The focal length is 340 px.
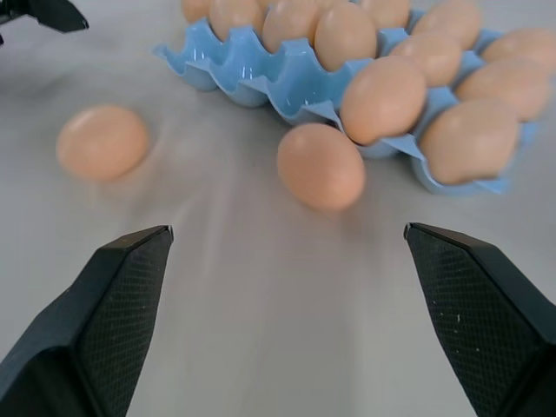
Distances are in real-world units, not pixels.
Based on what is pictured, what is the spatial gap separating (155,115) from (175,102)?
0.02 meters

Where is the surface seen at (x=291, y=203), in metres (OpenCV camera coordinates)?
(0.010, -0.002, 0.196)

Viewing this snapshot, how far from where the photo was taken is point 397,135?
192 mm

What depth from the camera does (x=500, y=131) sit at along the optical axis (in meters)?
0.17

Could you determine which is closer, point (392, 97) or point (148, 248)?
point (148, 248)

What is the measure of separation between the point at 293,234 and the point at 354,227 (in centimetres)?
3.3

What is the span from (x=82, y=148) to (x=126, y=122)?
1.11 inches

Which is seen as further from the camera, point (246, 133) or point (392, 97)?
point (246, 133)

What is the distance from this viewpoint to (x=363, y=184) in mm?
182

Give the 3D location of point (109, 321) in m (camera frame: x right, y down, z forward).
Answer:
(-0.030, 0.021, 0.063)

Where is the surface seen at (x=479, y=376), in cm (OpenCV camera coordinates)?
(4.2, 3.4, 6.8)

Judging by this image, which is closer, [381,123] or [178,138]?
[381,123]

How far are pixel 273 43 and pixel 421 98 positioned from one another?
0.12 meters

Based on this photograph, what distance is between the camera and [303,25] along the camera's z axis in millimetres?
242

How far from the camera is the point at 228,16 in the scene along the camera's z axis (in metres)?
0.27

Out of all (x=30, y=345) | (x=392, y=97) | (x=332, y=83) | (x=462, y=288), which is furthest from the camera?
(x=332, y=83)

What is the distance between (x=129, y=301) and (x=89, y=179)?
0.17 m

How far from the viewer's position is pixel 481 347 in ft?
0.22

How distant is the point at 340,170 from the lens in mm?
174

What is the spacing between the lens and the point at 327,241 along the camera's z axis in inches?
7.07

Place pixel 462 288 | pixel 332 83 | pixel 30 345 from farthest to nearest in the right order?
pixel 332 83 → pixel 462 288 → pixel 30 345

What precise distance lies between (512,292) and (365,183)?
0.14 m

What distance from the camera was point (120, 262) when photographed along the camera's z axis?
0.07 meters
